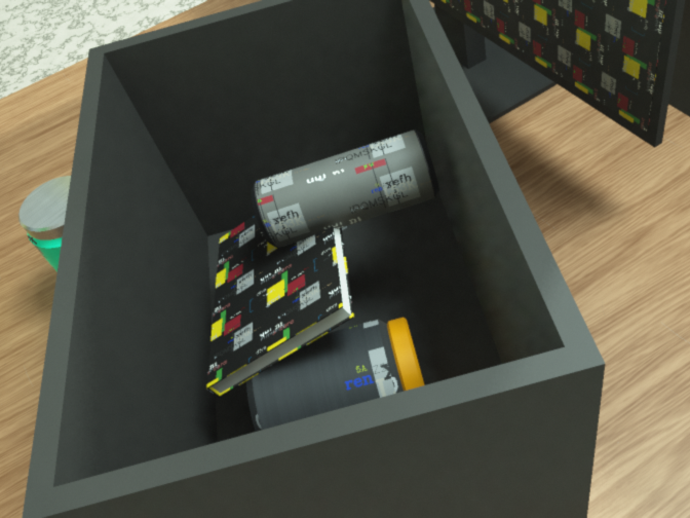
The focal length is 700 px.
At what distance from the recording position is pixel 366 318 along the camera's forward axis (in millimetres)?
606

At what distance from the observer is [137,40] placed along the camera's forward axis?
55.3 cm

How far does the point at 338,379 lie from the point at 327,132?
25.8 centimetres

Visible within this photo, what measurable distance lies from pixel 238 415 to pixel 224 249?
0.140m

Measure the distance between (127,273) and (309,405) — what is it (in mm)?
149

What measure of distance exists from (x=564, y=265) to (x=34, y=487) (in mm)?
440

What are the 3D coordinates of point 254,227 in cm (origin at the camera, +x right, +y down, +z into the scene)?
(-7.6, -2.6, 59.4)

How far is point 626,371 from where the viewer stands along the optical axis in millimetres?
523

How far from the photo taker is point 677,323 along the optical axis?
0.538 metres

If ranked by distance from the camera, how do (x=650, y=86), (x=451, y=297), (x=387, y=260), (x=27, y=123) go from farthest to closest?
(x=27, y=123), (x=387, y=260), (x=451, y=297), (x=650, y=86)

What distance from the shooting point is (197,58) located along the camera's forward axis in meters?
0.566

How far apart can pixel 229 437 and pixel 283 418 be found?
0.108 meters

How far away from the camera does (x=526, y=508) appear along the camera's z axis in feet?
1.324

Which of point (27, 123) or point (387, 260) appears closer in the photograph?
point (387, 260)

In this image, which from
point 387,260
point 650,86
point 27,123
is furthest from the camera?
point 27,123

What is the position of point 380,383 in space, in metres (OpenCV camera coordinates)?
(0.024, 0.084, 0.469)

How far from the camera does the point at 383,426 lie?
300 millimetres

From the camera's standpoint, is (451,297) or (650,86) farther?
(451,297)

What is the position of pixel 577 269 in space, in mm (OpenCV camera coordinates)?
(199, 9, 591)

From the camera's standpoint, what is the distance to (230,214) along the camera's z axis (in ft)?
2.284

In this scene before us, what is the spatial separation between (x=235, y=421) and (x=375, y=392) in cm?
15.4

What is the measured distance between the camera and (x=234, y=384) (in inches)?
19.36
